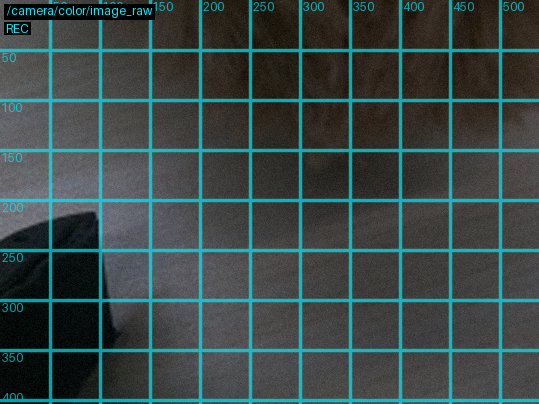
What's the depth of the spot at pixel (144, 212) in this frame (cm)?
11.2 centimetres.
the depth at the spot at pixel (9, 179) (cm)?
11.9 centimetres.
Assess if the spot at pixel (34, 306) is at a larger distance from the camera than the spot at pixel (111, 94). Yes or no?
No.
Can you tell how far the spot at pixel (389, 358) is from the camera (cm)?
9.4 centimetres.
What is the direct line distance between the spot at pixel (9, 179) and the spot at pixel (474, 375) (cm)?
9.1 centimetres.
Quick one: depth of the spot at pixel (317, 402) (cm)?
9.3 centimetres.
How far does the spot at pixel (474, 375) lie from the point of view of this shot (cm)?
9.1 centimetres.
